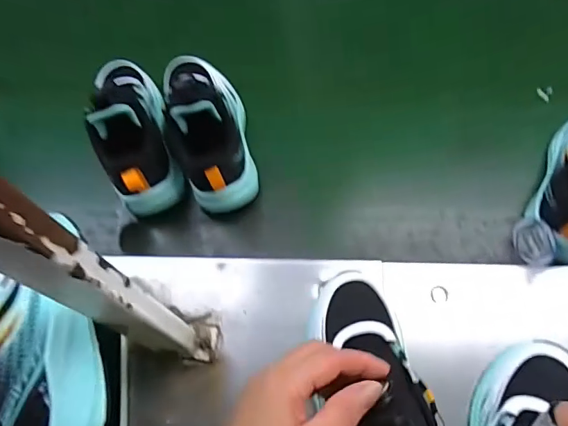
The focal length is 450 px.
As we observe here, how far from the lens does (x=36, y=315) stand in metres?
0.322

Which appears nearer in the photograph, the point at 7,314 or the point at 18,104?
the point at 7,314

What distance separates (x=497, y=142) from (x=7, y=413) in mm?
570

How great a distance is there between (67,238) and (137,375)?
0.241 m

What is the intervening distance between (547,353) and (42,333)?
374 mm

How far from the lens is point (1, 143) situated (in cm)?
60.5

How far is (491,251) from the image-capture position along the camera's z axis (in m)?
0.459

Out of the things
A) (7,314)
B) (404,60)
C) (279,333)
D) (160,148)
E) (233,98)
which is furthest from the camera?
(404,60)

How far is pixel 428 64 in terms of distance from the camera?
611mm

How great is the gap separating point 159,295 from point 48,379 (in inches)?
6.28

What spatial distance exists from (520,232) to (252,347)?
0.290 meters

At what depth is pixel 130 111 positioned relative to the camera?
1.539ft

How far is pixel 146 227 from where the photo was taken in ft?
1.746

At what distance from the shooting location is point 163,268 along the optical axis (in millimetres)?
471

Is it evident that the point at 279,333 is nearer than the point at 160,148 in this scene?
Yes

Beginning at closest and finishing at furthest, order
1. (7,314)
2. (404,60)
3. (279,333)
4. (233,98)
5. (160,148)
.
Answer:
(7,314), (279,333), (160,148), (233,98), (404,60)

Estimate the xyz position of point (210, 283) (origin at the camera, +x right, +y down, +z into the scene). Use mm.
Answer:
(-72, 70, 454)

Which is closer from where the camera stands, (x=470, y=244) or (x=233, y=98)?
(x=470, y=244)

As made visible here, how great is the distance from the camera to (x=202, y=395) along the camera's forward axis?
415 mm

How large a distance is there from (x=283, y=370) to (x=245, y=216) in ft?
0.913

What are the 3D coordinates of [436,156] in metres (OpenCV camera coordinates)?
(0.215, -0.080, 0.620)

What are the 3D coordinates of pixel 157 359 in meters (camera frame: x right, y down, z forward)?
(-0.116, 0.135, 0.427)

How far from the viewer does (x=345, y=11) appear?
63.1cm
